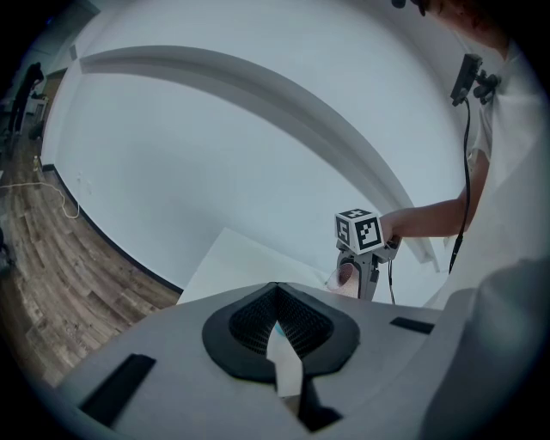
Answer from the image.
Work out how far pixel <390, 218> is from pixel <176, 188>. Use inches. Use a full sentence. Answer: A straight line from pixel <390, 218> to pixel <176, 188> would be 35.8 in long.
I'd like to know which is nearer the camera: pixel <390, 218> or pixel <210, 111>. Use a full sentence. Answer: Of pixel <390, 218> and pixel <210, 111>, the shallower in depth is pixel <390, 218>.
Pixel <344, 184> is further than pixel <230, 161> by how much? Use inches. Use a full sentence. Answer: Relative to the camera, pixel <344, 184> is deeper than pixel <230, 161> by 3.6 in.
depth from camera for pixel <199, 198>
Use inches. Tell me briefly. Answer: The scene depth at pixel <199, 198> is 25.0 in.
Quick one: depth of pixel <176, 188>? Use inches. Tell me briefly. Answer: Pixel <176, 188> lies at roughly 23.8 in from the camera.
Pixel <333, 161> is how far from the camera? Use inches. Tell me briefly. Answer: Pixel <333, 161> lies at roughly 25.6 in from the camera.
